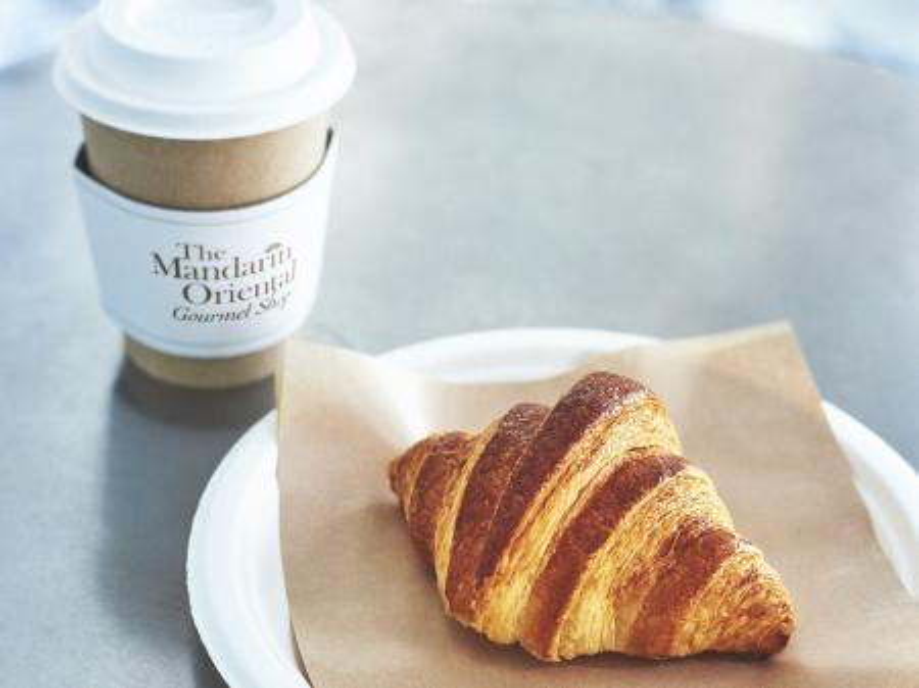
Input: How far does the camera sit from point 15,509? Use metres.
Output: 0.85 m
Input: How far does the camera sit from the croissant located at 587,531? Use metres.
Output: 0.76 m
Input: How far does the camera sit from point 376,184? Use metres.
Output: 1.06 m
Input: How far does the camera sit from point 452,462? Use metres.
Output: 0.81 m
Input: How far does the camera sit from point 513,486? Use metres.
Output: 0.77 m
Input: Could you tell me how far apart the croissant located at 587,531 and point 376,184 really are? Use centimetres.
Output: 34 cm
